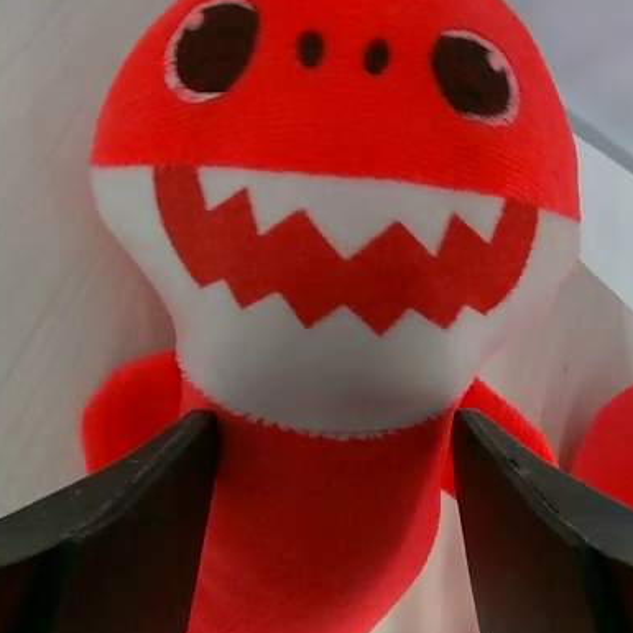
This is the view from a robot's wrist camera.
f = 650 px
What is the projected distance from the fingertips to the red plush seen at column 336, row 148 along the approach direction? [cm]

Approximately 2.1cm

Please check if the fingers are aligned to the red plush seen at column 336, row 148 within 3cm. Reply YES or NO.

NO

